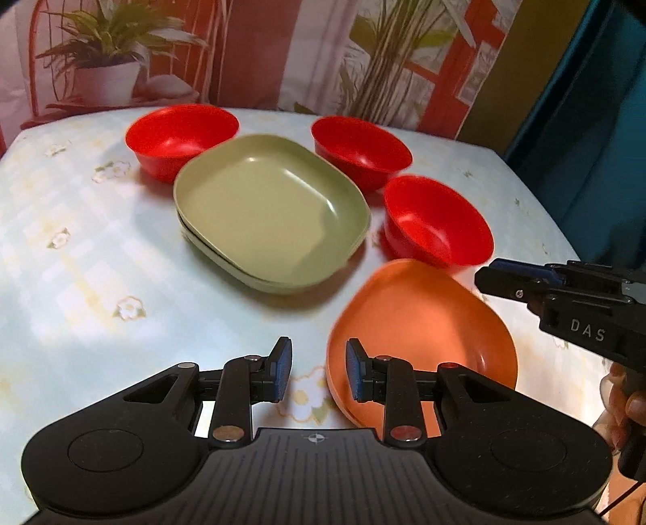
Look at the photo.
Is pixel (110, 206) nearer than 0.51 m to the camera or not? Return a boolean.
True
How far into the scene is the table near (81, 263), counting from the camera? Round it.
~0.18 m.
Is the orange plate near (420, 335) less than 0.11 m out from the lens? Return a boolean.
False
How far is pixel (357, 167) from me, looking through this camera? Round it.
~0.26 m.
Distance between the table near (81, 263) and pixel (533, 454) please
Round it.
~0.27 m.
Say the depth of pixel (175, 321). Round it.
~0.18 m.
How far is pixel (358, 260) from where the picture was taken? Round it.
~0.25 m.
